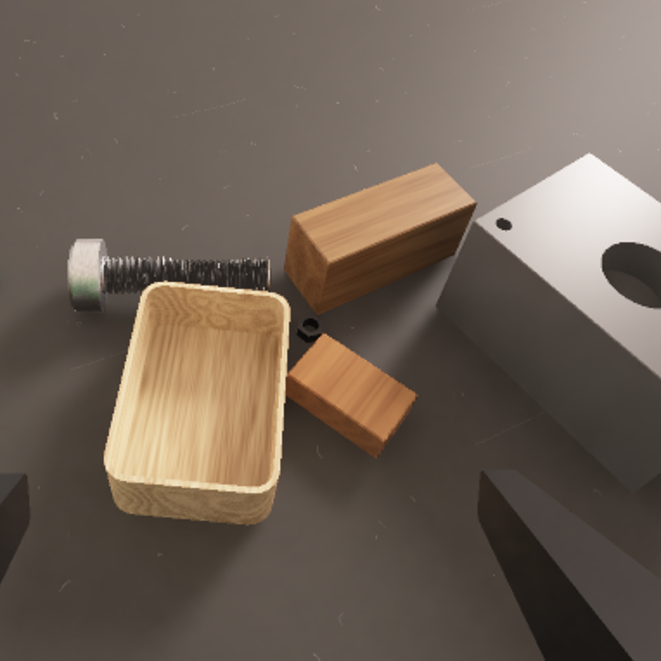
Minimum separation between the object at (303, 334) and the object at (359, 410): 0.7 cm
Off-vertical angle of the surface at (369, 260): 0°
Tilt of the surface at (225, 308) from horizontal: 90°
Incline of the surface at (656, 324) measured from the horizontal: 0°
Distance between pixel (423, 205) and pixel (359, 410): 12.1 cm
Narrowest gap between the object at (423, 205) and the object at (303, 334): 0.5 cm
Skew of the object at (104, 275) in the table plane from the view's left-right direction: 7°
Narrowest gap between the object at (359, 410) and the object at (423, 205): 2.4 cm
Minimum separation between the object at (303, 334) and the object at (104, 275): 2.1 cm
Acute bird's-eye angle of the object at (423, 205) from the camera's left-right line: 33°
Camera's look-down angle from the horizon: 55°
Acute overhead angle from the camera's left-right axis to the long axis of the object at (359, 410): 34°
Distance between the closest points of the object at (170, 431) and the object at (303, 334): 1.0 cm
